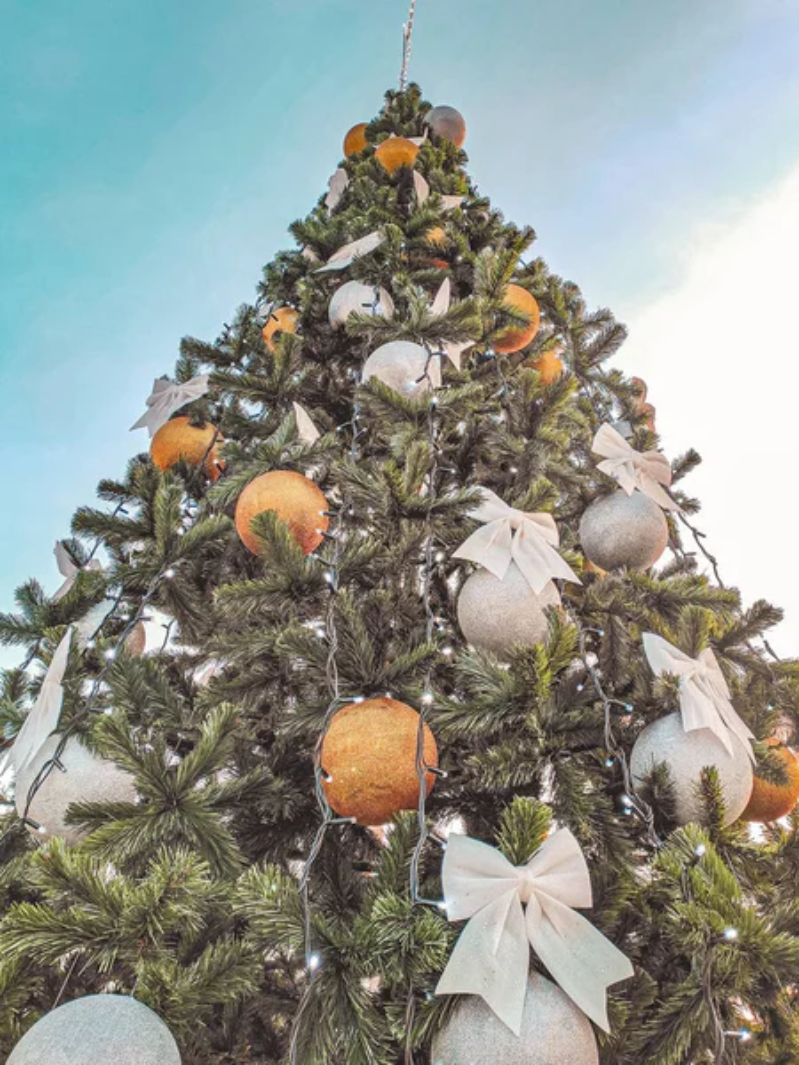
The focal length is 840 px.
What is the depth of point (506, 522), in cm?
154.9
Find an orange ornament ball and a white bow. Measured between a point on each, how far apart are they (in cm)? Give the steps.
Orange ornament ball: at (375, 760), depth ≈ 121.4 cm
White bow: at (526, 929), depth ≈ 103.9 cm
Gap in the image plane ≈ 25.0 cm
Depth gap = 121.4 - 103.9 = 17.5 cm
Distance = √(gap in the image plane² + depth gap²) = √(25.0² + 17.5²) = 30.5 cm
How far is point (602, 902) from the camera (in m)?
1.220
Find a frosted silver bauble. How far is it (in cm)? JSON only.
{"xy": [691, 765], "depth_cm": 134.0}
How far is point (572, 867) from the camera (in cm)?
107.2
